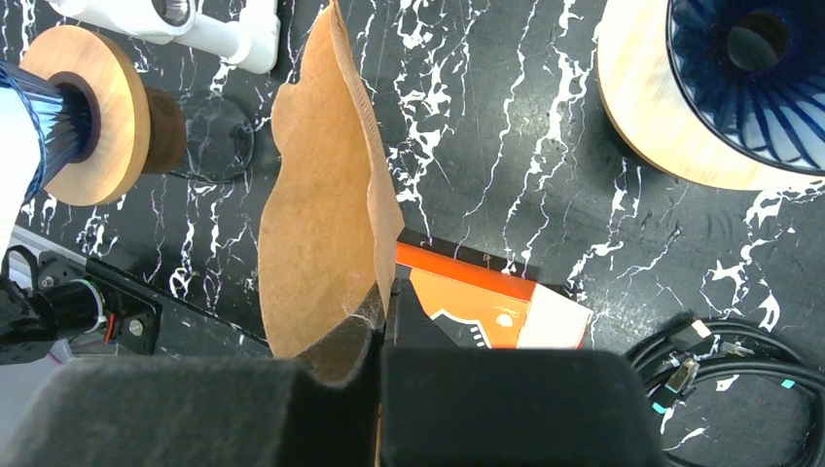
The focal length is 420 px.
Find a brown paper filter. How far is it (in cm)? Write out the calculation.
Pixel: (331, 221)
Opposite edges: (278, 176), (392, 188)
Size in the image = √((392 − 278)² + (188 − 176)²) = 115 px
True size ≈ 3.3 cm
Distance = focal length × true size ÷ size in the image = 420 × 3.3 ÷ 115 = 12.1 cm
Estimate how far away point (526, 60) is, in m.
0.320
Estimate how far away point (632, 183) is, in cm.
30.8
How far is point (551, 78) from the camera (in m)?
0.317
